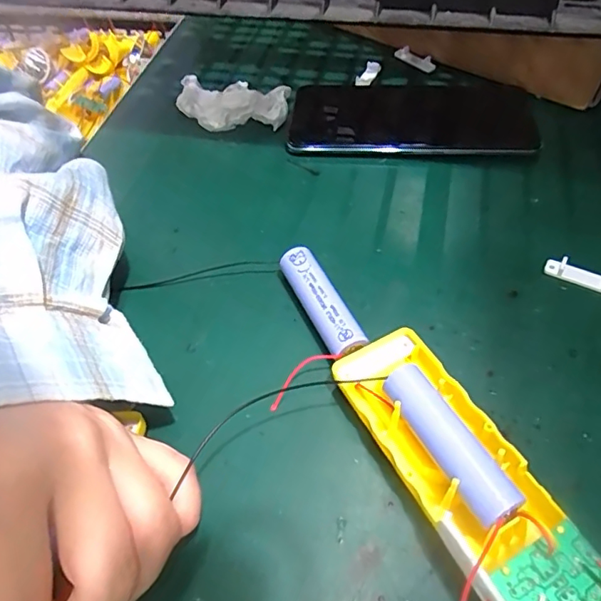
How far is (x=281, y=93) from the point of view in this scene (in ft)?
1.193

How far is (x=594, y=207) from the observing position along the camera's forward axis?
0.991 ft

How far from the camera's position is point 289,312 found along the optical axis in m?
0.267

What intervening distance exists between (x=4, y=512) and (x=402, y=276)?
0.206 metres

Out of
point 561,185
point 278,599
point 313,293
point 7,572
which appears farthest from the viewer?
point 561,185

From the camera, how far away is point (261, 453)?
22.5 cm

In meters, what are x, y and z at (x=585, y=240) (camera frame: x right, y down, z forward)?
(0.160, -0.034, 0.286)

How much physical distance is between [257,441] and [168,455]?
1.95 inches

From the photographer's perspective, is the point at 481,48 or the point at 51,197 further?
the point at 481,48

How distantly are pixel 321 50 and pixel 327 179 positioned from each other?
15.5cm

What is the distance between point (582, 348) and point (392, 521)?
0.123m

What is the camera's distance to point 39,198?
23.0 cm

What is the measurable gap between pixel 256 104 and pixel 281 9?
0.075 meters

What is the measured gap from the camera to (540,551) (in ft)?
0.555

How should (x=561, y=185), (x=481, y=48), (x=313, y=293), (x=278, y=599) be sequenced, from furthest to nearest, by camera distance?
(x=481, y=48), (x=561, y=185), (x=313, y=293), (x=278, y=599)

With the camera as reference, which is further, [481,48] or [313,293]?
[481,48]

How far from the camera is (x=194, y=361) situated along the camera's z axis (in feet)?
0.836

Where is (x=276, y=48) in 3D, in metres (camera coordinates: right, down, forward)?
(-0.019, -0.206, 0.427)

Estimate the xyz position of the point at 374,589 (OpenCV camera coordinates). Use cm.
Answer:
(2.7, 10.6, 18.9)

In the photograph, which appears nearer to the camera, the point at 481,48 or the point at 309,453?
the point at 309,453

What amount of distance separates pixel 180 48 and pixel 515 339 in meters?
0.364

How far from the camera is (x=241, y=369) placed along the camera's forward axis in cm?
25.1

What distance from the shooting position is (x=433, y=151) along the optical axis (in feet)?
1.076
